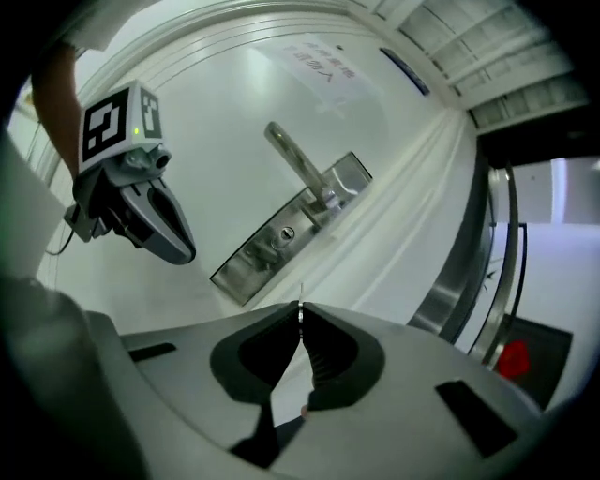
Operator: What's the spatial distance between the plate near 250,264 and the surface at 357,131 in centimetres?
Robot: about 32.4 cm
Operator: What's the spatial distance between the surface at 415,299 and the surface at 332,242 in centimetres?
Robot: about 26.4 cm
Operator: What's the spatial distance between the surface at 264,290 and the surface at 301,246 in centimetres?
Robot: about 9.0 cm
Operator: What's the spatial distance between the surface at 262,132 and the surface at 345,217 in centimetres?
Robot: about 19.9 cm
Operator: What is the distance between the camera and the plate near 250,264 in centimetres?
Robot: about 20.4 cm
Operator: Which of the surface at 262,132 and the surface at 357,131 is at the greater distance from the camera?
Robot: the surface at 357,131
